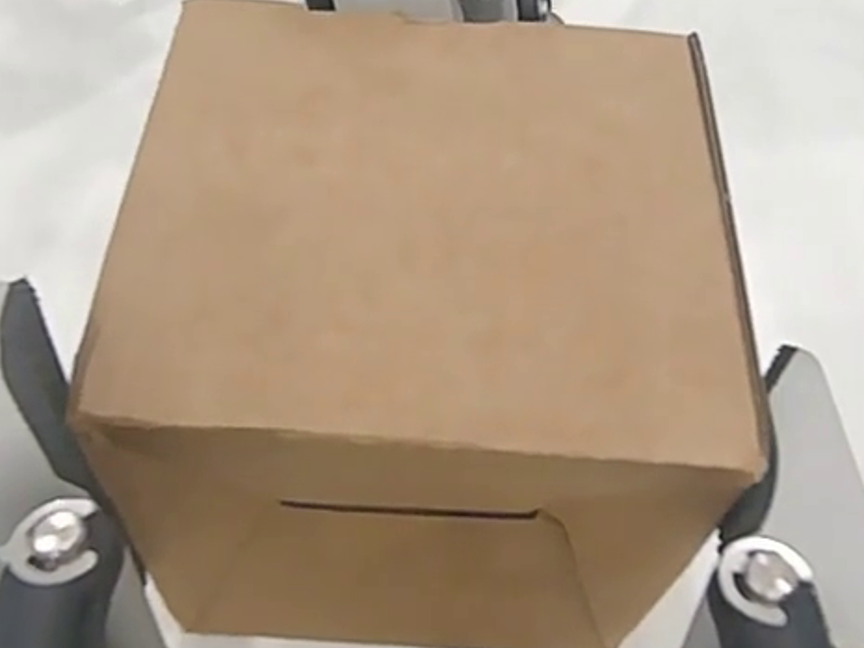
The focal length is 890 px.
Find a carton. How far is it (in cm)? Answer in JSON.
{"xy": [422, 285], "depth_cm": 10.8}
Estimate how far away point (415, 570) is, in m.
0.13
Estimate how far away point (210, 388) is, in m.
0.10
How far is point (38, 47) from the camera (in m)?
0.25
